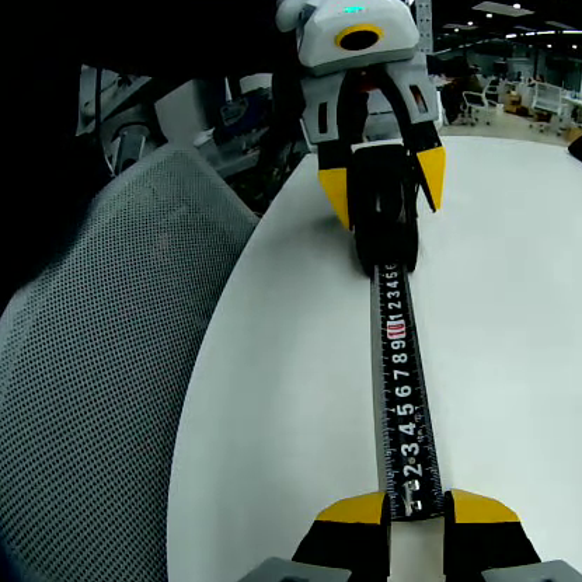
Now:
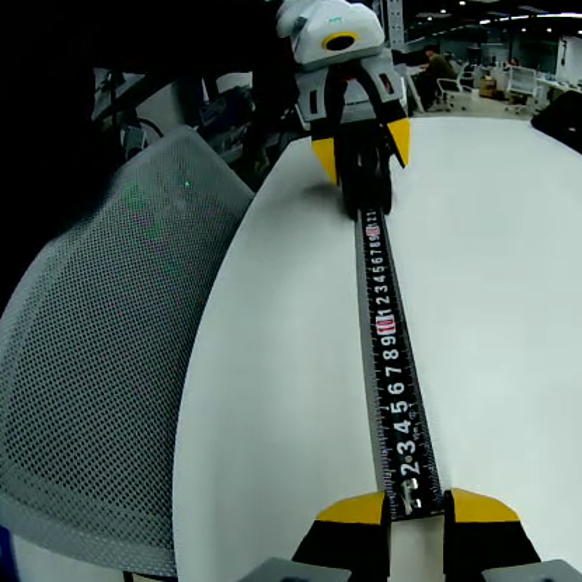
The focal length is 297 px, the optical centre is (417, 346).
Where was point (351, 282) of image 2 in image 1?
[363, 374]
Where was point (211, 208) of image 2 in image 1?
[209, 232]
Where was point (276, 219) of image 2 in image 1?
[278, 261]
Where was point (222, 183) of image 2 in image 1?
[222, 205]
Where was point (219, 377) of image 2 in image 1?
[208, 476]
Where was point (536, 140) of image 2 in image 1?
[578, 174]
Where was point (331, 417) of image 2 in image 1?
hidden
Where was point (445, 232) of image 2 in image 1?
[482, 305]
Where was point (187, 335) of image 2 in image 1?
[176, 396]
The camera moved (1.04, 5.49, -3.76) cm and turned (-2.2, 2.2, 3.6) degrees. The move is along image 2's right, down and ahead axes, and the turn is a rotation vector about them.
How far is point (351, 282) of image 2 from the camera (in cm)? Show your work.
In image 1: (363, 374)
Lens distortion: small
Corrected for the turn = (363, 374) rotated by (2.2, -2.2, -3.6) degrees = (353, 366)
Parallax in y = 366 - 282 = 84 px
Pixels from centre = 366 - 346 = 20 px
Depth = (focal length · move down - pixels from centre · move ahead) / parallax = (297 · 5.49 - 20 · (-3.76)) / 84 = (1630.53 - (-75.2)) / 84 = 1705.73 / 84 = 20.3 cm
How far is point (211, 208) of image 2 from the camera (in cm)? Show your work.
In image 1: (209, 232)
Lens distortion: too large to triangulate
Estimated depth ≈ 26.5 cm
